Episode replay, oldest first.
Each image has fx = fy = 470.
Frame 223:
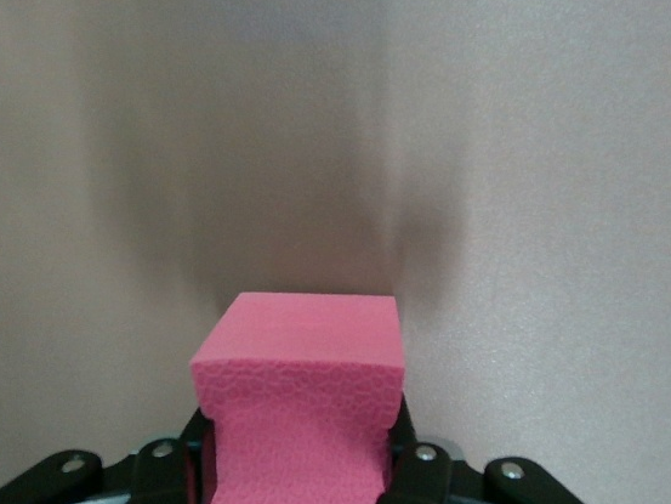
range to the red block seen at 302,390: 125 mm.
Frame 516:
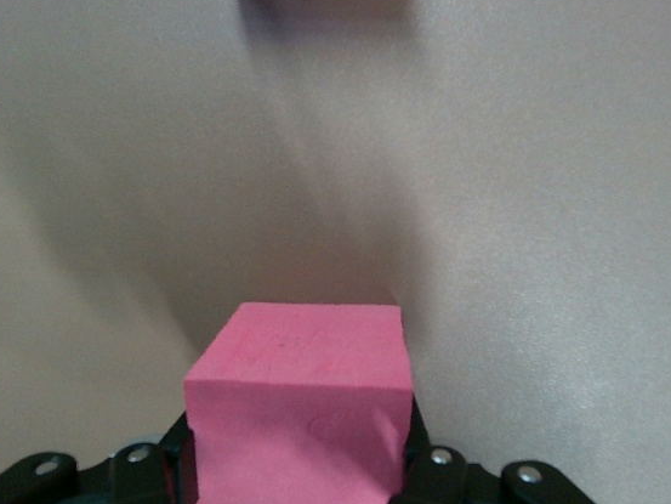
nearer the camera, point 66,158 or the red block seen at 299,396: The red block seen at 299,396.
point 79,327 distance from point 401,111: 154 mm.
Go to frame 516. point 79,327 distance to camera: 193 mm.
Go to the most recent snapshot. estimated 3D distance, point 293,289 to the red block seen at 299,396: 62 mm.
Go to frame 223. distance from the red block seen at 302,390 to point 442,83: 112 mm.
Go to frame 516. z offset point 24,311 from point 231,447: 69 mm.
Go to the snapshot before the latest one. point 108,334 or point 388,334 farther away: Point 108,334.
